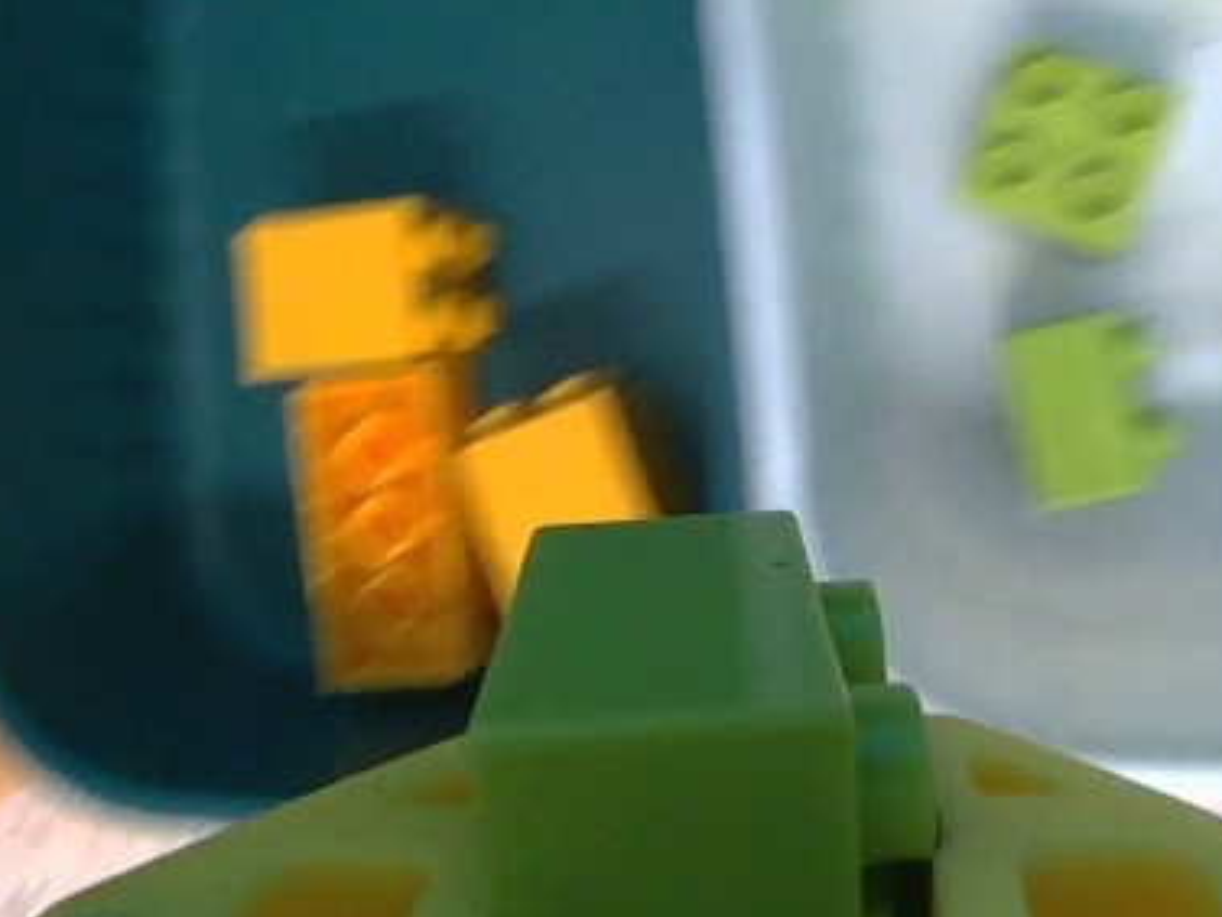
So how far away from us is the light green brick seen at x=1070, y=147 in this picture? A rough figure will do.

232 mm.

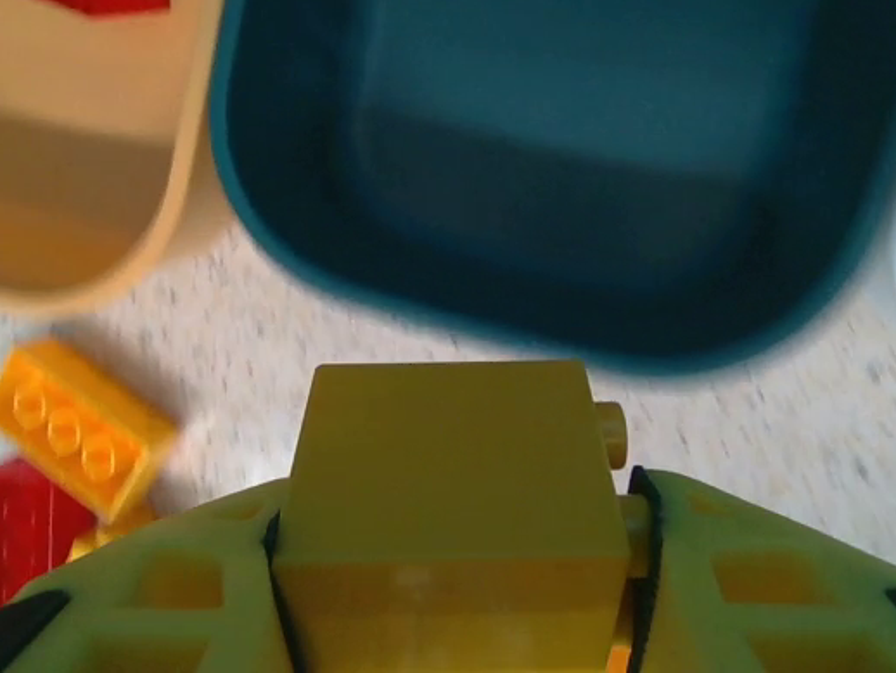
So how far away from us is the yellow brick seen at x=454, y=538 in this picture? A rough figure will do.

69 mm.

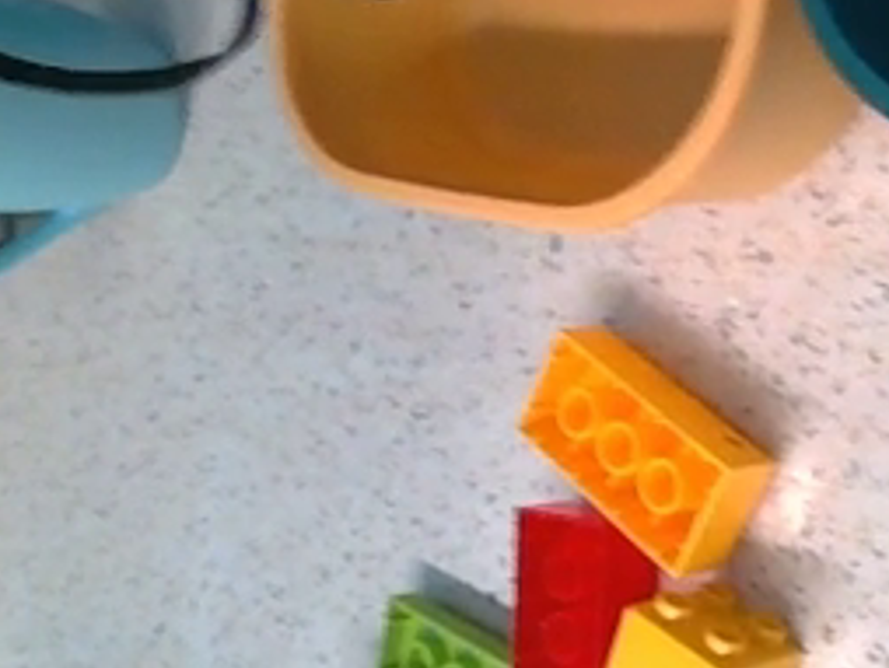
So how far away from us is the yellow lego seen at x=628, y=435 in this picture? A rough figure will do.

339 mm.

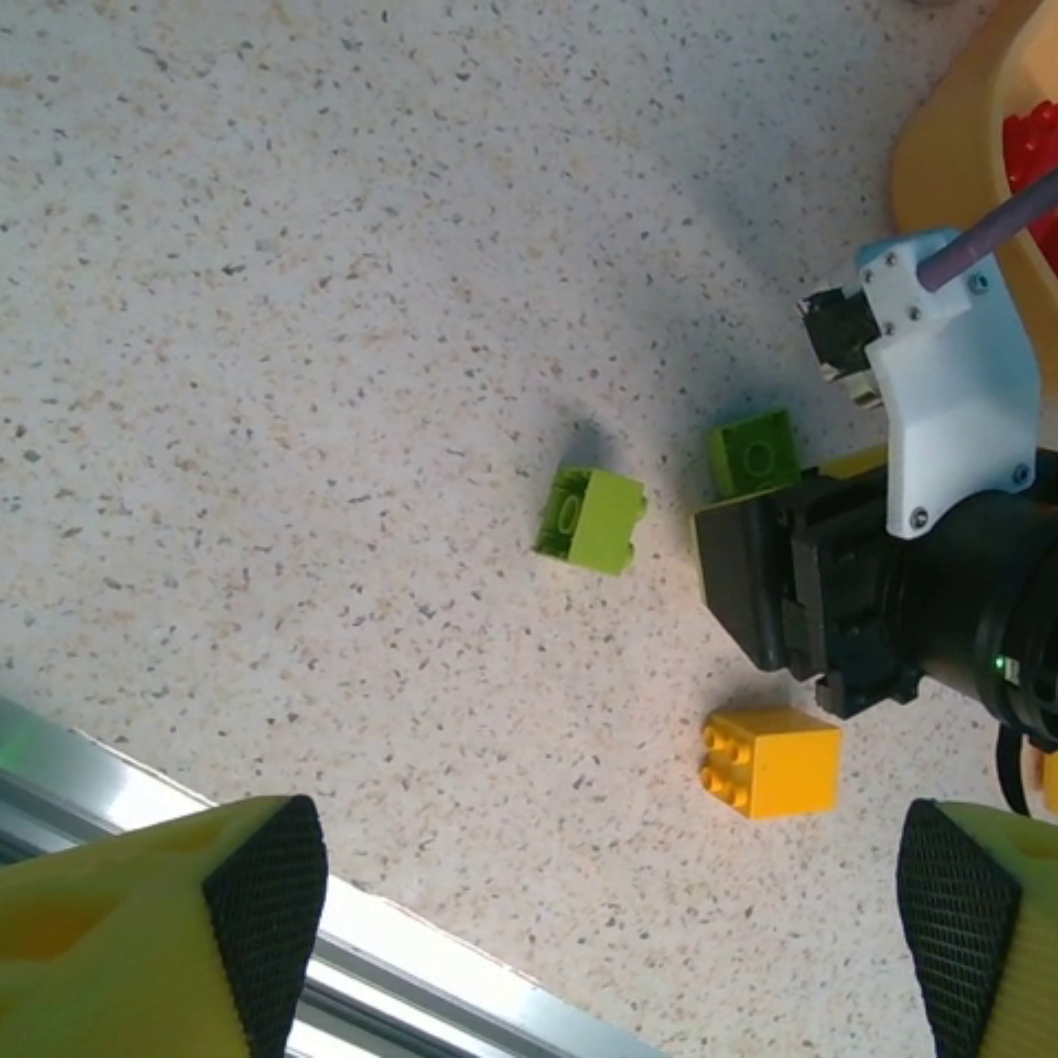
So how far away from us is the adjoining orange-yellow brick seen at x=772, y=759 in this picture? A rough figure will do.

309 mm.

